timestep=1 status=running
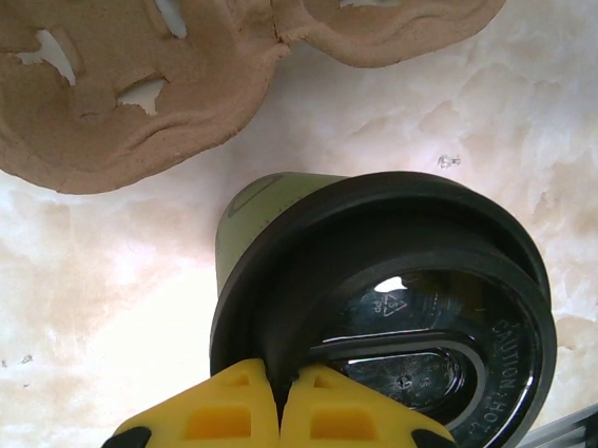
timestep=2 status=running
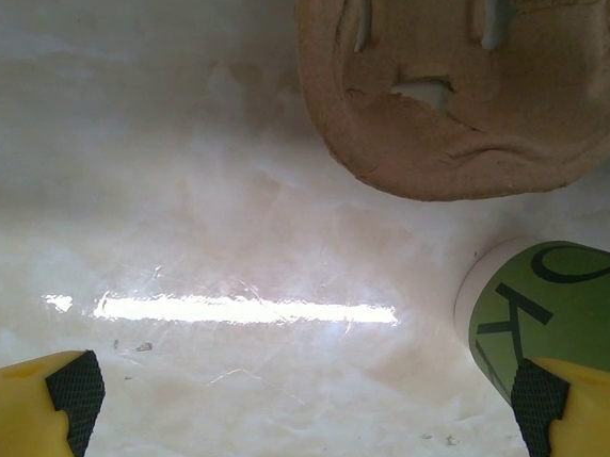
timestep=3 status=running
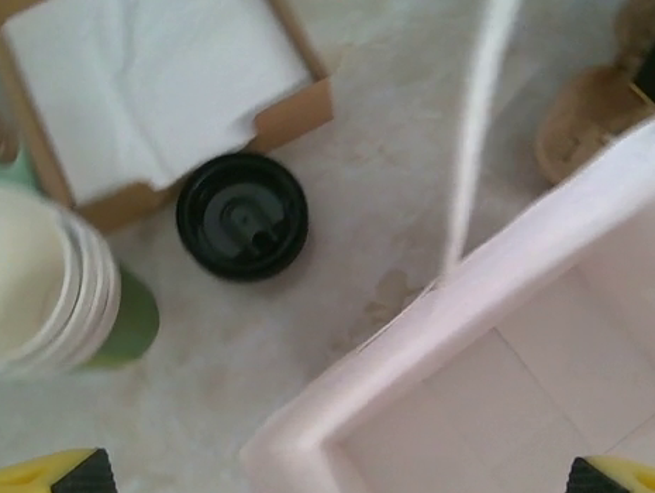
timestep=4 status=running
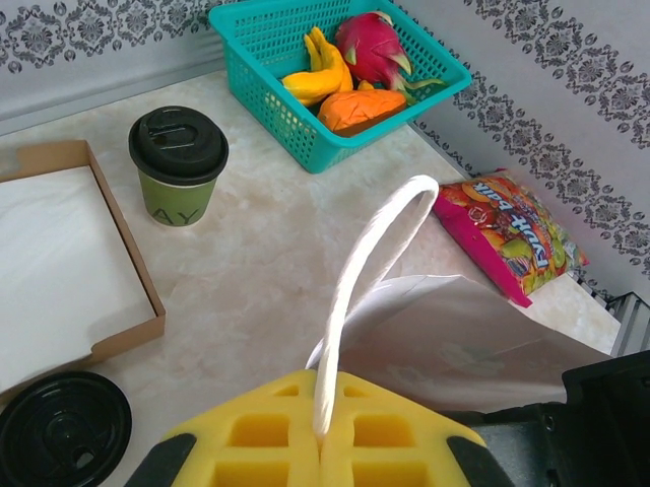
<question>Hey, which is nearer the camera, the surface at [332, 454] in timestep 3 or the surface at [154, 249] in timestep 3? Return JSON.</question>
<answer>{"result": "surface at [332, 454] in timestep 3"}</answer>
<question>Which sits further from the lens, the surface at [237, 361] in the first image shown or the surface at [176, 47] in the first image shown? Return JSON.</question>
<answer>{"result": "surface at [176, 47] in the first image shown"}</answer>
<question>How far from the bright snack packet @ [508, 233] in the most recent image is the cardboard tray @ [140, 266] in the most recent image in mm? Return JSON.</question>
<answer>{"result_mm": 466}</answer>
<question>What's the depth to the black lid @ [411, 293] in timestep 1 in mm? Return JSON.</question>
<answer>{"result_mm": 89}</answer>
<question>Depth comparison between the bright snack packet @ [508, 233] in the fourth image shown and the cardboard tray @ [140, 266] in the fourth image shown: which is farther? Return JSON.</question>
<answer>{"result": "bright snack packet"}</answer>
